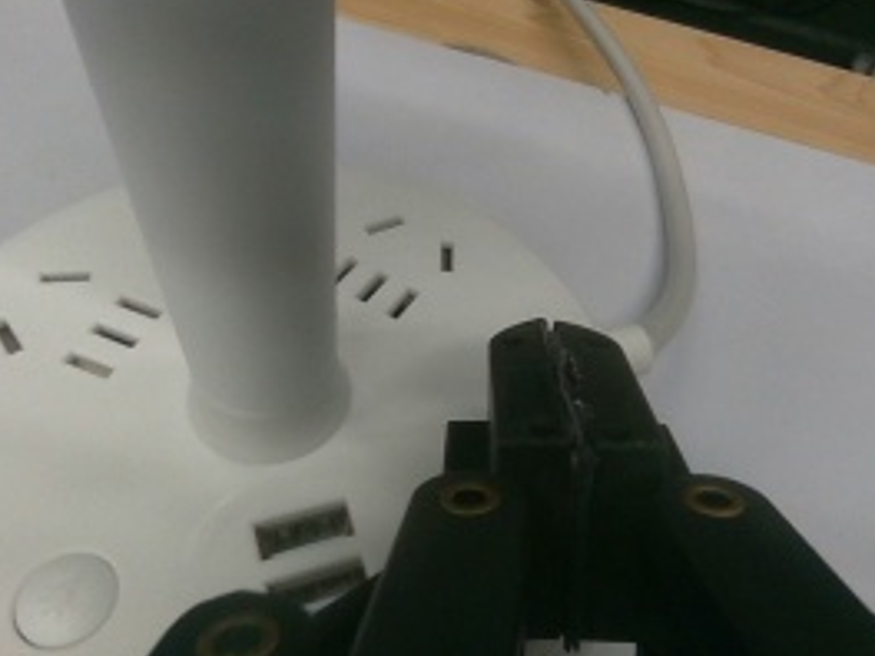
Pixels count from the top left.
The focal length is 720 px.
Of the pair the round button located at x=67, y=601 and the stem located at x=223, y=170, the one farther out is the round button.
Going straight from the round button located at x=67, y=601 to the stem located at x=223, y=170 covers 6 cm.
